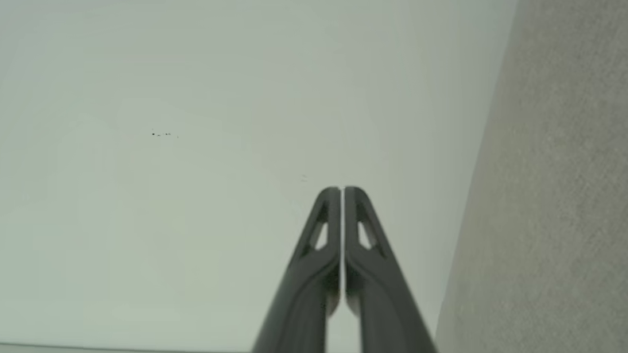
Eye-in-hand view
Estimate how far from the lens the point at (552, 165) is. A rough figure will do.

It's 10 inches away.

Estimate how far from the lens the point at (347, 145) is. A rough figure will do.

It's 27 inches away.

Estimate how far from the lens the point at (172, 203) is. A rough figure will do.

It's 32 inches away.

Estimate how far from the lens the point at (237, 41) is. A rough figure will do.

It's 23 inches away.

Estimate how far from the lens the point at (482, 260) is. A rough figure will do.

It's 15 inches away.

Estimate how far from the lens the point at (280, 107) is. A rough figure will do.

It's 26 inches away.

